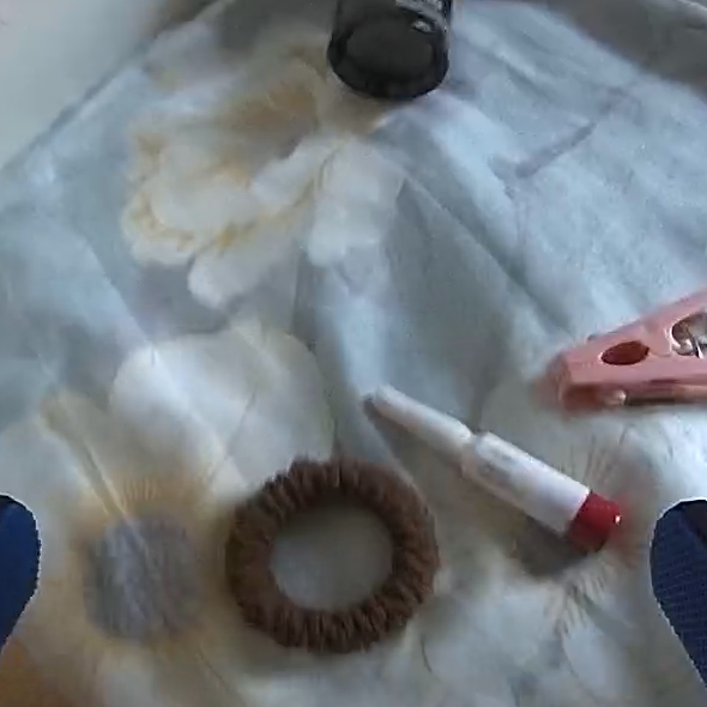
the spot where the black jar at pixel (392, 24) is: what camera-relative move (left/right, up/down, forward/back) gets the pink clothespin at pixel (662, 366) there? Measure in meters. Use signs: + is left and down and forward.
[+0.069, -0.107, +0.039]
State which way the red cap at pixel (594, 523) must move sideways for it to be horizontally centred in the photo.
left
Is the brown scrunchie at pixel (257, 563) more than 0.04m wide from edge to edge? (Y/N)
Y.
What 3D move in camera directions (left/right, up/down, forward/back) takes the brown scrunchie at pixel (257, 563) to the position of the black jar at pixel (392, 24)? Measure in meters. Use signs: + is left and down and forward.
[-0.037, -0.158, +0.042]
